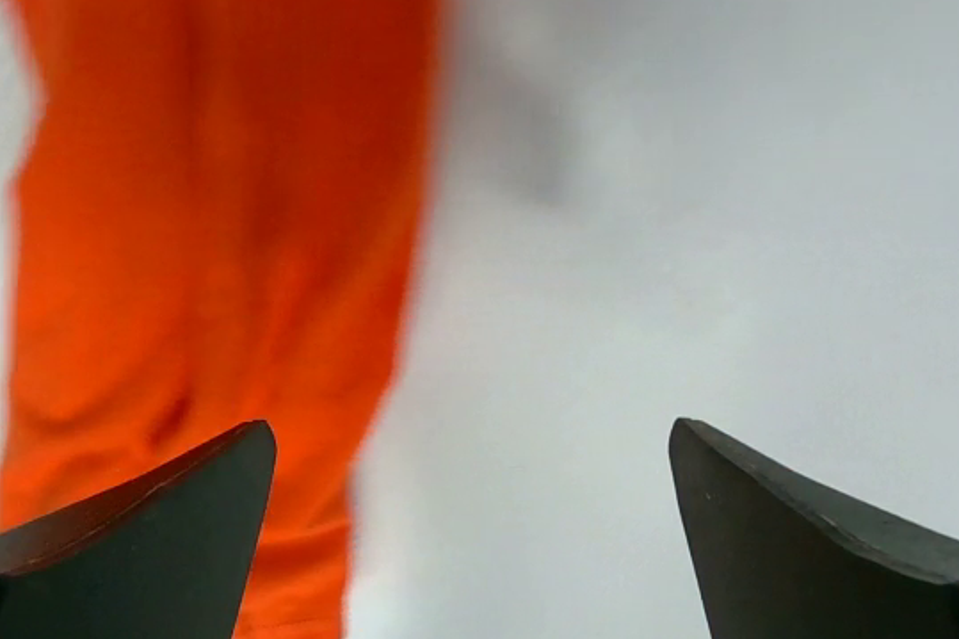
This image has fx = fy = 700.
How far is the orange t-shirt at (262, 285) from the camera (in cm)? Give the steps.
Actual size ≈ 11.1 cm
Endpoints: (15, 285), (408, 285)
Size in the image = 408 - 15 = 393 px
Distance = focal length * actual size / size in the image = 700 * 11.1 / 393 = 19.8 cm
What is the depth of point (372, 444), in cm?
24.3
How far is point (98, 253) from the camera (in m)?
0.192
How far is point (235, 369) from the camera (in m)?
0.215
